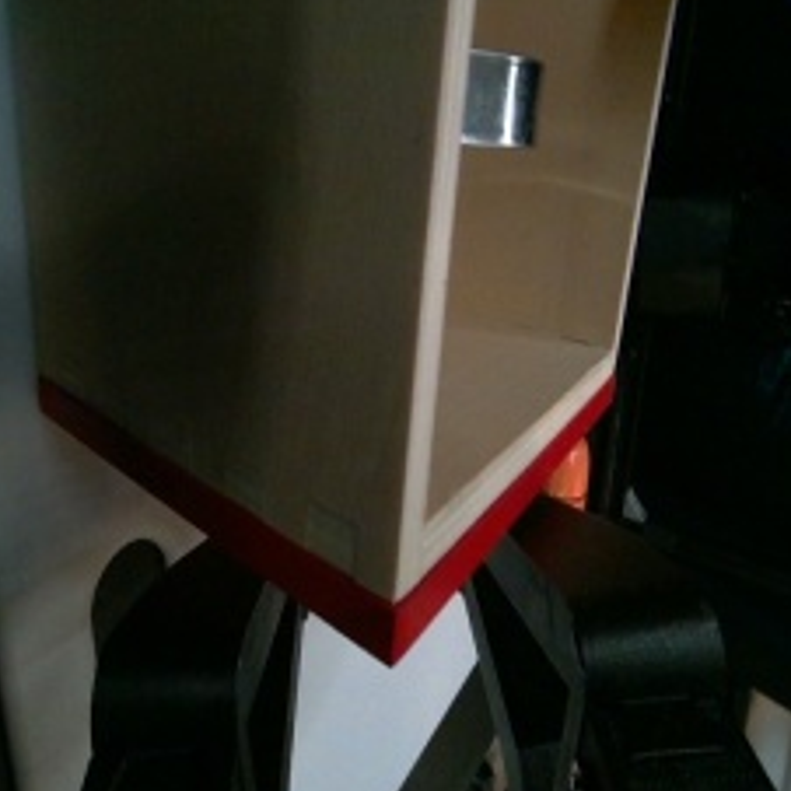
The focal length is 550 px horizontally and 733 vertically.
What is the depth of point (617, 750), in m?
0.068
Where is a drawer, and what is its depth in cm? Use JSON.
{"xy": [271, 253], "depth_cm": 6.6}
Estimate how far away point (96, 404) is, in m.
0.103
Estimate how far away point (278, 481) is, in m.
0.070
